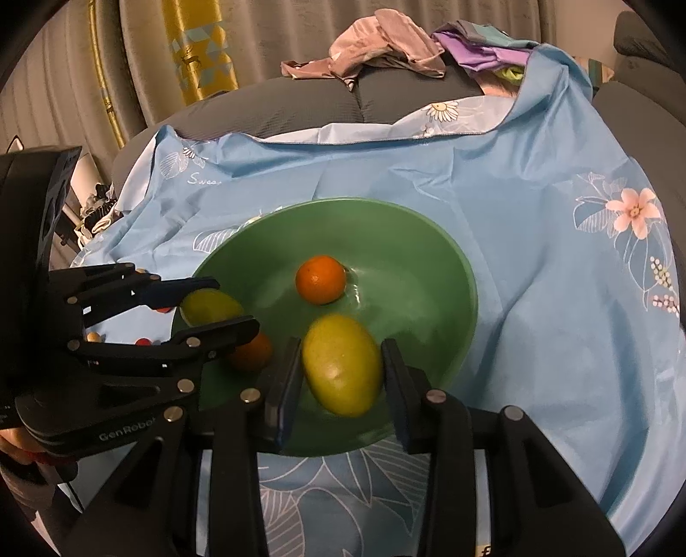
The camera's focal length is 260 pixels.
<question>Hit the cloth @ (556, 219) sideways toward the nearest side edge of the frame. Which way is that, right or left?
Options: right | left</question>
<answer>right</answer>
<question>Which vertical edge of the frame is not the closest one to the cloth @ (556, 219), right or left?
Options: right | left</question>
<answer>left</answer>
